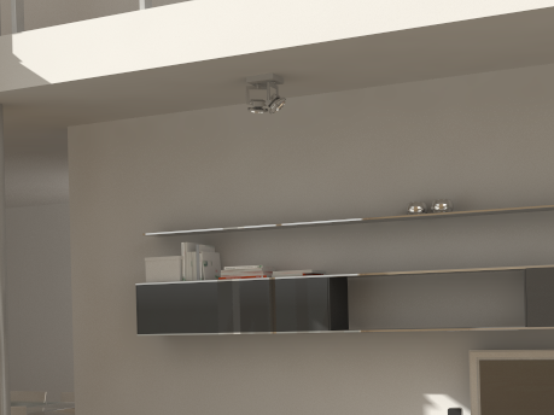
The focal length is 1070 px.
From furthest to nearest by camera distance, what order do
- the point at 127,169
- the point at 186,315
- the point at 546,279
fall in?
the point at 127,169 → the point at 186,315 → the point at 546,279

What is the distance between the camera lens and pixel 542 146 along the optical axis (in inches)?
225

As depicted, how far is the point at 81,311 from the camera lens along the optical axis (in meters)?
6.73

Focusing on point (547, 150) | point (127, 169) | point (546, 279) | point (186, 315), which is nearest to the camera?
point (546, 279)

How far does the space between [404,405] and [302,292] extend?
84cm

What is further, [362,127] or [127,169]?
[127,169]

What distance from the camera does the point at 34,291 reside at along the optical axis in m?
11.4

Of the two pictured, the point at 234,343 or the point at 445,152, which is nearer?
the point at 445,152

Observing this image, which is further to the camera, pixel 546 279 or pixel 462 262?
pixel 462 262

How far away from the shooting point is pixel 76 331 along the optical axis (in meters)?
6.73

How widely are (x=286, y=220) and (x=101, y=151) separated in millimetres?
1341

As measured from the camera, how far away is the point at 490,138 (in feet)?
19.1

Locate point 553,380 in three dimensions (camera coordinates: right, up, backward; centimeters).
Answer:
(139, -88, -551)

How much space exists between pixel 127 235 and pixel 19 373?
5.38 meters

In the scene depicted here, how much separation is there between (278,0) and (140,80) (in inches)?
36.1

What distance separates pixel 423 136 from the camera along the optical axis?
597 cm

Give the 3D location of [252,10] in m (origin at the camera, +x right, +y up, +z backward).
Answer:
(-0.12, 0.93, -5.20)

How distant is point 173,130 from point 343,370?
5.89 feet

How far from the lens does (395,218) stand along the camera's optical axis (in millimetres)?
5845

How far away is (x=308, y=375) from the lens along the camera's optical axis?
611cm

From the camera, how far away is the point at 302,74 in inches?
224

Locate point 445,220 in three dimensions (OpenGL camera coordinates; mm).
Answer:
(898, -74, -5884)

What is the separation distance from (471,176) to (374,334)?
1.00 meters
